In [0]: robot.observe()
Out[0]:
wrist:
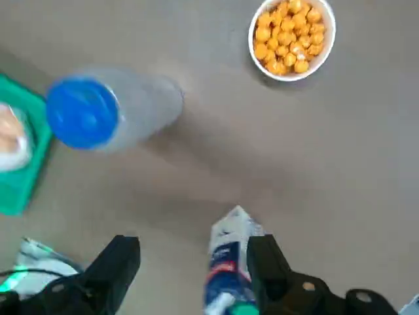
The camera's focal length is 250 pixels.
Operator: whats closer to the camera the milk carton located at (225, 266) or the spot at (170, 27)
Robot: The milk carton located at (225, 266)
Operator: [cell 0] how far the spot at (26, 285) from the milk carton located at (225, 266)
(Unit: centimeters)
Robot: Roughly 53.0 cm
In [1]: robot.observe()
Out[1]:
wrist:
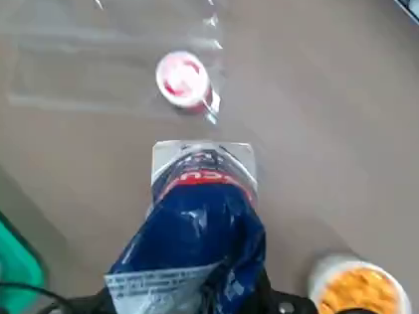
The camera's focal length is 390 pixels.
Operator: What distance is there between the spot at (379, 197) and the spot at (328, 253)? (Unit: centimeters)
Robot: Roughly 10.6 cm
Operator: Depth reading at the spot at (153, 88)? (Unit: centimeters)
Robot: Roughly 54.2 cm
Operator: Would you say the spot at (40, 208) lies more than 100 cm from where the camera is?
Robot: No
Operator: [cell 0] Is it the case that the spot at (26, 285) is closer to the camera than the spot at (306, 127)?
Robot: No
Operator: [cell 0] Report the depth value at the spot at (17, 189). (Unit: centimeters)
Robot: Roughly 52.7 cm
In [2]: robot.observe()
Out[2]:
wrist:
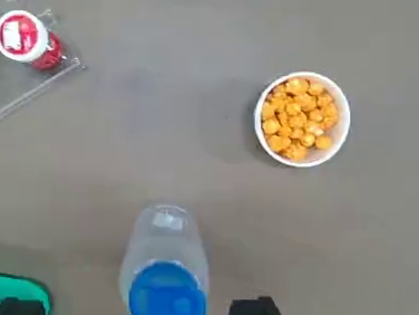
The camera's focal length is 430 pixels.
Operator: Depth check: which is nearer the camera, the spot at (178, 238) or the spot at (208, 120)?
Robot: The spot at (178, 238)
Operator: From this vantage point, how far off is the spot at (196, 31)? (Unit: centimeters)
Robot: Roughly 59.2 cm
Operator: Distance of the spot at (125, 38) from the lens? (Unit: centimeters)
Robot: Roughly 58.4 cm
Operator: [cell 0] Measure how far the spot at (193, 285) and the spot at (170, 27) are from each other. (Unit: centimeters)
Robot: Roughly 51.9 cm
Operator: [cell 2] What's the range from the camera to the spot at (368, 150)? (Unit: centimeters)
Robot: Roughly 63.0 cm
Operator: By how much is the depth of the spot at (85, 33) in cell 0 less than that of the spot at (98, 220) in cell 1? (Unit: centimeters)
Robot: 12.2 cm
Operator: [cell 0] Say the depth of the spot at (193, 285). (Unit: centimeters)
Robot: Roughly 56.1 cm
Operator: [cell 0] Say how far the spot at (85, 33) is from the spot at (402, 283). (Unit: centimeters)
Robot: Roughly 77.3 cm
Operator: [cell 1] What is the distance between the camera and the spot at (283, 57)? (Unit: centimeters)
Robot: Roughly 52.7 cm
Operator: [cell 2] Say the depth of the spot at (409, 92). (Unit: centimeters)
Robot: Roughly 62.8 cm
